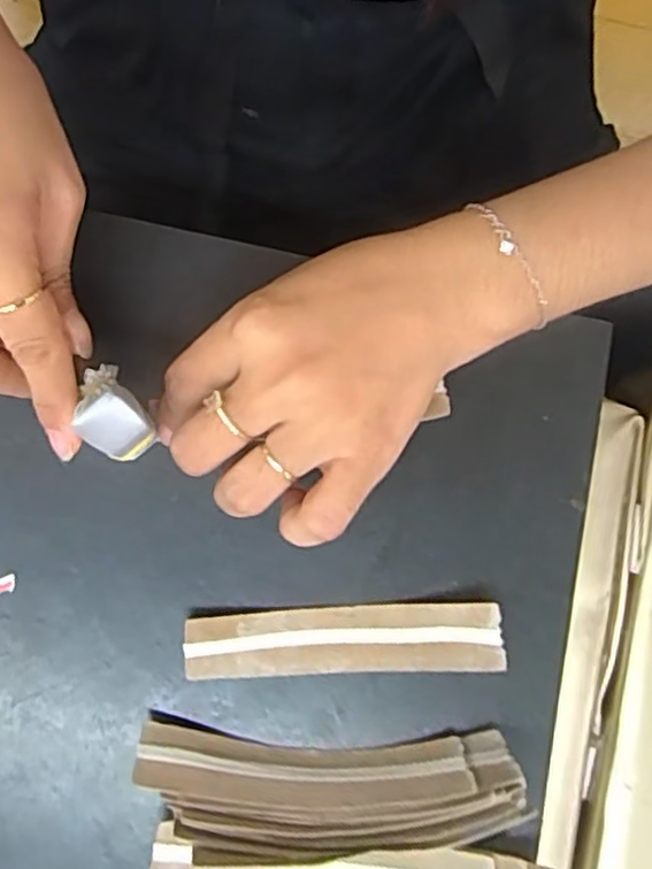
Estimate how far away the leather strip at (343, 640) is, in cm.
27.7
